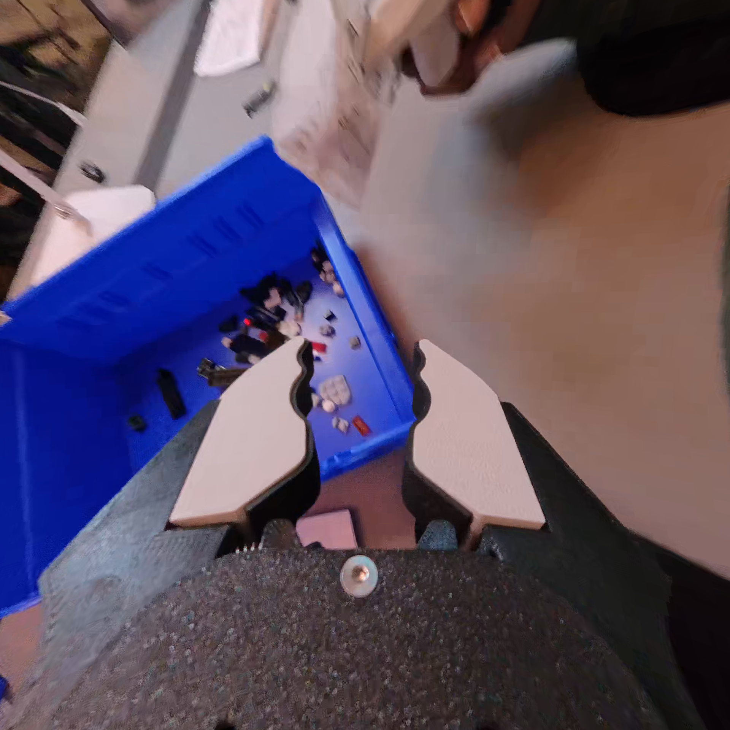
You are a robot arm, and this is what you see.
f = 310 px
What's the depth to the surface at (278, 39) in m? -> About 0.37 meters
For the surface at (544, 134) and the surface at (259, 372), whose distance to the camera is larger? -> The surface at (544, 134)
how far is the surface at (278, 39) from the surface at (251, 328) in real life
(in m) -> About 0.36 meters
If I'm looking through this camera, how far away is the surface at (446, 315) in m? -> About 0.25 meters
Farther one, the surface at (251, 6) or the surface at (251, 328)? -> The surface at (251, 6)
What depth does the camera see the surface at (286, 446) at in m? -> About 0.08 meters
